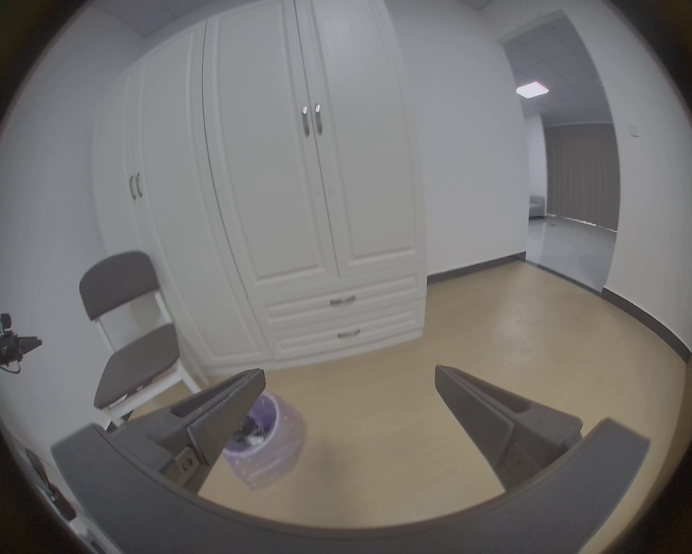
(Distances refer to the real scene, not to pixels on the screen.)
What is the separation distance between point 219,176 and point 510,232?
2247 mm

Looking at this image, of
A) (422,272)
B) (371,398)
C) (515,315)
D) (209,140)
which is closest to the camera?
(209,140)

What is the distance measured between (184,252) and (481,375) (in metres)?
1.39

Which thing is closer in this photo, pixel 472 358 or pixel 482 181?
pixel 472 358

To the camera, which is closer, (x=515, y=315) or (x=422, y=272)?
(x=422, y=272)

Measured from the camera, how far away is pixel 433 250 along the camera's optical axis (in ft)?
4.59

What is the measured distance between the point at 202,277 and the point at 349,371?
0.80 m

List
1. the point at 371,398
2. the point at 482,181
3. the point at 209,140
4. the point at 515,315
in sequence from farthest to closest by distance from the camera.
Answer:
1. the point at 482,181
2. the point at 515,315
3. the point at 371,398
4. the point at 209,140

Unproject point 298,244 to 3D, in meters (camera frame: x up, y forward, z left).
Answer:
(0.124, 0.693, 0.182)

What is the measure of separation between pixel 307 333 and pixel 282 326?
0.404ft

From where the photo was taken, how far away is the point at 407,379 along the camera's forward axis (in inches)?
29.69

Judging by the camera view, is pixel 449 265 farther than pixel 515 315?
Yes

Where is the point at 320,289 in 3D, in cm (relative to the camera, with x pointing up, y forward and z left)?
(-4.9, 77.3, 10.4)

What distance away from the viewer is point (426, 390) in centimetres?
67.8

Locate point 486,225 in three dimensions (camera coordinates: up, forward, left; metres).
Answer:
(0.455, 1.377, -1.235)

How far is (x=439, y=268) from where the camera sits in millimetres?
1467

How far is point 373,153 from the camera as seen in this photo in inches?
23.82

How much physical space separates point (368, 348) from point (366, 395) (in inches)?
10.29

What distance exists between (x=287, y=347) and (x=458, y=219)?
4.942 feet

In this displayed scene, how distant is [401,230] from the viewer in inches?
28.84

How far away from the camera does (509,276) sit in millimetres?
1391

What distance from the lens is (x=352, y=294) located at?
0.80m

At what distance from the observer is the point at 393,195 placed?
67.5 cm
